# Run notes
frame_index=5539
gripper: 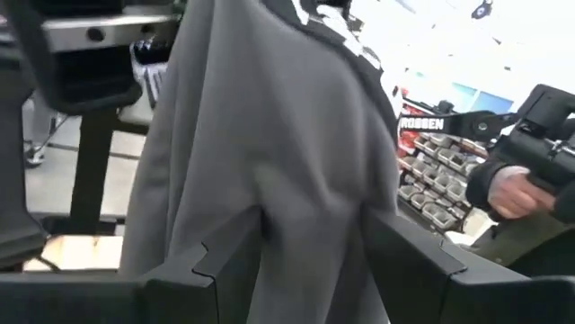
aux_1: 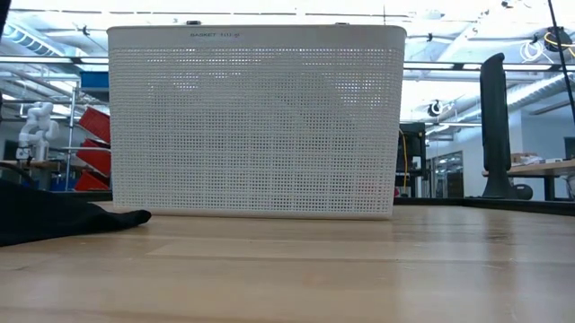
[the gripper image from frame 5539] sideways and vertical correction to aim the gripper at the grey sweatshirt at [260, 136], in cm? Left by 2.0 cm, up by 3.1 cm
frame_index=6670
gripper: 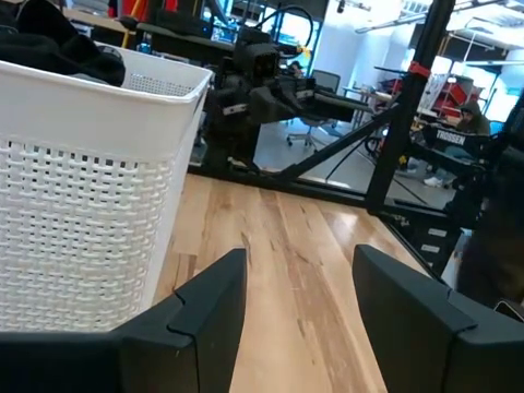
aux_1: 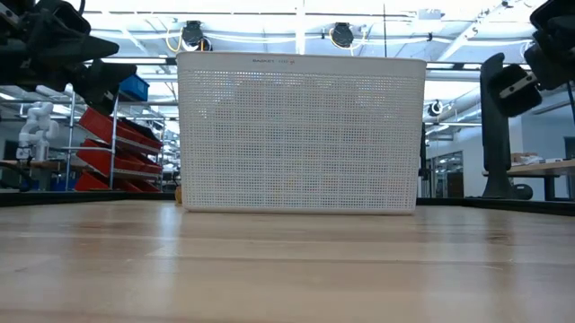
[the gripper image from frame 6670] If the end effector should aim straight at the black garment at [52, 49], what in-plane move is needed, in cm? Left by 17.3 cm, up by 7.1 cm
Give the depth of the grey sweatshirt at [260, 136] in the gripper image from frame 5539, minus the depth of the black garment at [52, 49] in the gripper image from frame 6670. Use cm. -15.8 cm
